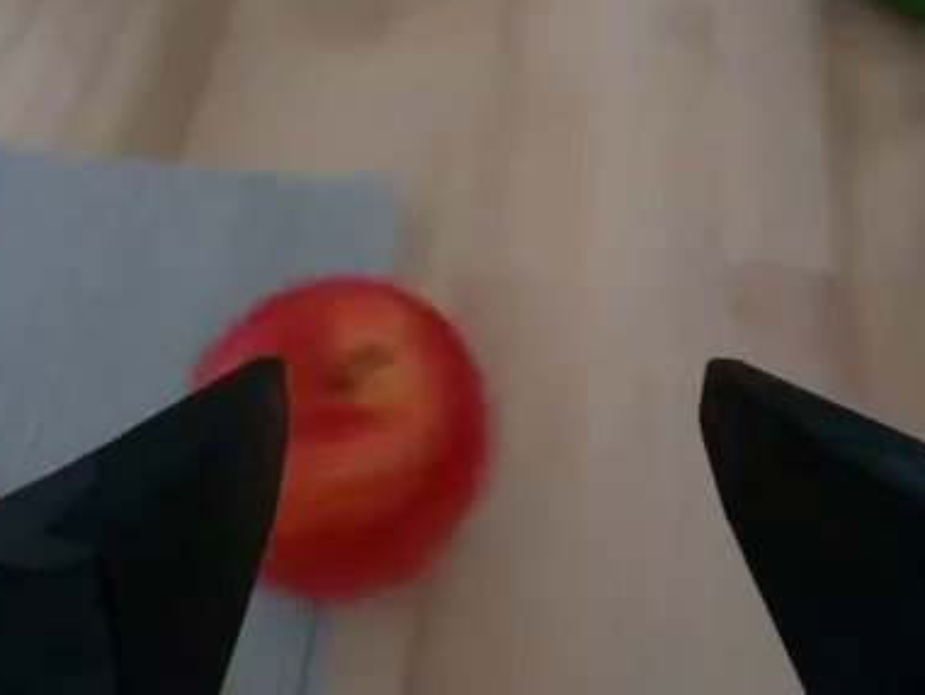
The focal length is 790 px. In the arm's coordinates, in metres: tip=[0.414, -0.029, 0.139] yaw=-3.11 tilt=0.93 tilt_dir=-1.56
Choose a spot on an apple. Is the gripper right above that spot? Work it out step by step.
Apple: pixel (348, 431)
Where the gripper would land: (460, 596)
Gap right in the picture ≈ -0.029 m
Gap up in the picture ≈ 0.023 m
Picture right, in the arm's axes = (cos(yaw), sin(yaw)) = (cos(-3.11), sin(-3.11)) = (-1.000, -0.032)
Picture up, in the arm's axes = (-sin(yaw), cos(yaw)) = (0.032, -1.000)
Move = gap right × picture right + gap up × picture up = -0.029 × (-1.000, -0.032) + 0.023 × (0.032, -1.000) = (0.030, -0.022) m
New position = tip + move = (0.414, -0.029) + (0.030, -0.022) = (0.444, -0.051) m
Length of the move = √(0.030² + (-0.022)²) = 0.037 m
Lined up (within 0.02 m)? 0.037 ≥ 0.02, so no
